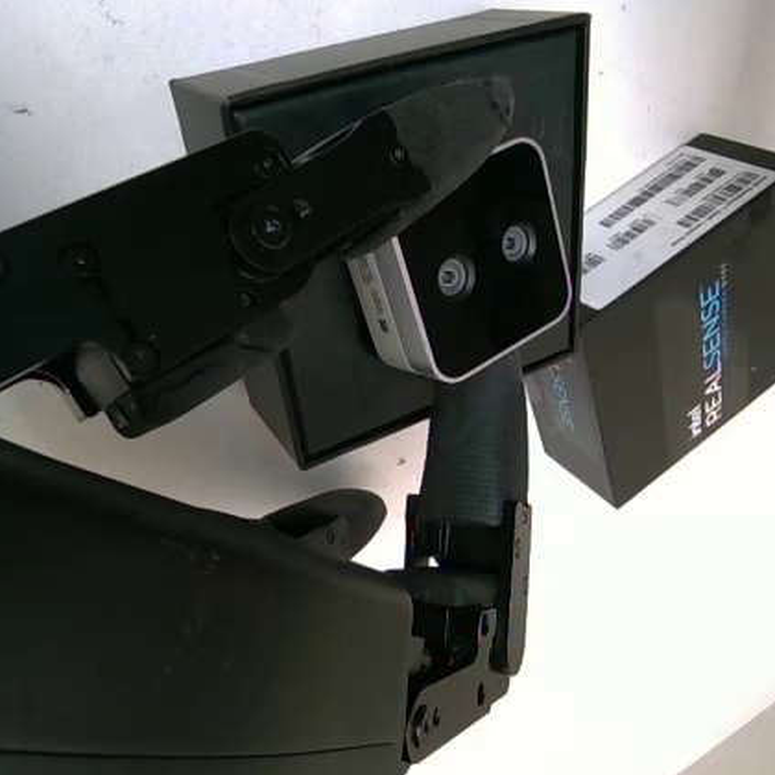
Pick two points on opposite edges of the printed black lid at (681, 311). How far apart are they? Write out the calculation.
Physical size ≈ 12.6 cm
Endpoints: (613, 503), (742, 144)
Size in pixels = √((742 − 613)² + (503 − 144)²) = 381 px
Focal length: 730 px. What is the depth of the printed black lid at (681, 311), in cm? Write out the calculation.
Distance = focal length × physical size / size in pixels = 730 × 12.6 / 381 = 24.1 cm
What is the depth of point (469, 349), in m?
0.149
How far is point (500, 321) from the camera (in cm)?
14.9
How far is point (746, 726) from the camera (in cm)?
62.6
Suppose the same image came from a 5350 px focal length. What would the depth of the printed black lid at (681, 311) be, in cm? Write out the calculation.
Distance = focal length × physical size / size in pixels = 5350 × 12.6 / 381 = 176.9 cm
